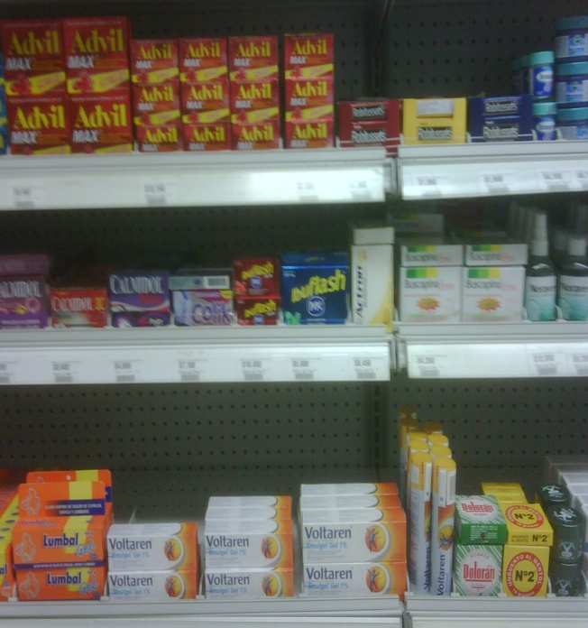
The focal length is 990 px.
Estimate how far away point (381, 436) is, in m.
1.667
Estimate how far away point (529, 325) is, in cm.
135.2
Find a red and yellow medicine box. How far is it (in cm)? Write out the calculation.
Position in the image: (60, 584)
Edge pixels: (16, 586), (105, 581)
Size in the image = √((105 - 16)² + (586 - 581)²) = 89 px
Actual size ≈ 12.1 cm
Distance = focal length · actual size / size in the image = 990 · 12.1 / 89 = 134.6 cm
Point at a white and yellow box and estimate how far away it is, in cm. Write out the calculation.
Position in the image: (353, 535)
Edge pixels: (301, 537), (405, 534)
Size in the image = √((405 - 301)² + (537 - 534)²) = 104 px
Actual size ≈ 14.0 cm
Distance = focal length · actual size / size in the image = 990 · 14.0 / 104 = 133.3 cm
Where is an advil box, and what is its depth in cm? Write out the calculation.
Position in the image: (96, 54)
Edge pixels: (94, 93), (98, 17)
Size in the image = √((98 - 94)² + (93 - 17)²) = 76 px
Actual size ≈ 9.9 cm
Distance = focal length · actual size / size in the image = 990 · 9.9 / 76 = 129.0 cm
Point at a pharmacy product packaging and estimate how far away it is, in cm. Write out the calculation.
Position in the image: (420, 522)
Edge pixels: (418, 595), (420, 452)
Size in the image = √((420 - 418)² + (595 - 452)²) = 143 px
Actual size ≈ 19.3 cm
Distance = focal length · actual size / size in the image = 990 · 19.3 / 143 = 133.6 cm
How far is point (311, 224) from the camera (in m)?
1.584
